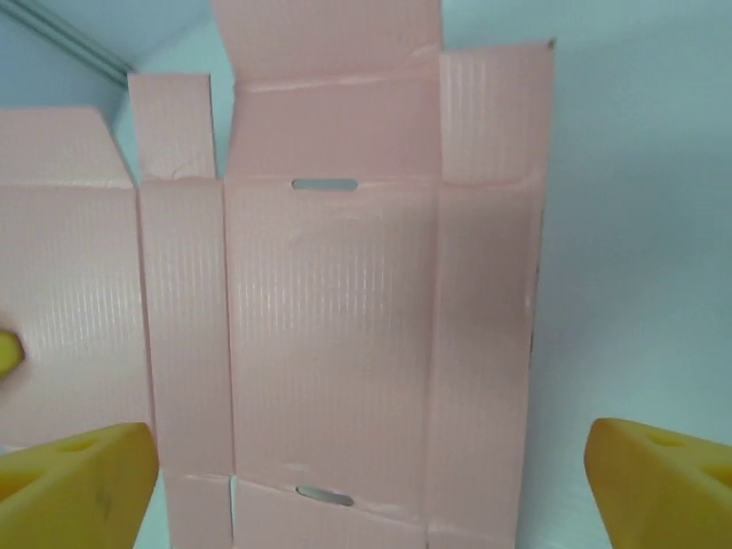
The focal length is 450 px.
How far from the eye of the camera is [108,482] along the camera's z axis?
0.079 metres

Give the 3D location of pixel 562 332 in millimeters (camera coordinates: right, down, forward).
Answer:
(97, 29, 223)

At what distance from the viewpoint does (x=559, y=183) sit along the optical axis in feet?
0.821

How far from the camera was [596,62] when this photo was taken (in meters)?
0.260

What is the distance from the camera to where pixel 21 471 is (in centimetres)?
7.2

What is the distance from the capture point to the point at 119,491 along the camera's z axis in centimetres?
8.2

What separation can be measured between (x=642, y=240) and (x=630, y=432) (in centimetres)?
16.4

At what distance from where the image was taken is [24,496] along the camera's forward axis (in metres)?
0.064

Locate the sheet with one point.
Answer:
[333,297]

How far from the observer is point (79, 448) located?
0.260 feet

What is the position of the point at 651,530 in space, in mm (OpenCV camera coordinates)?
(48, 43, 75)

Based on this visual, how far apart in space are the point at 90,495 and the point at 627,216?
240 mm

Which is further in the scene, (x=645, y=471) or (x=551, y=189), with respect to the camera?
(x=551, y=189)

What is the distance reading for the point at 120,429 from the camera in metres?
0.086

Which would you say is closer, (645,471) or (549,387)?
(645,471)

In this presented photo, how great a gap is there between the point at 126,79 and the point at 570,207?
777 mm

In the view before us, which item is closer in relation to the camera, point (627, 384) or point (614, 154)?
point (627, 384)

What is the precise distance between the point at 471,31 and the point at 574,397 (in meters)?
0.265
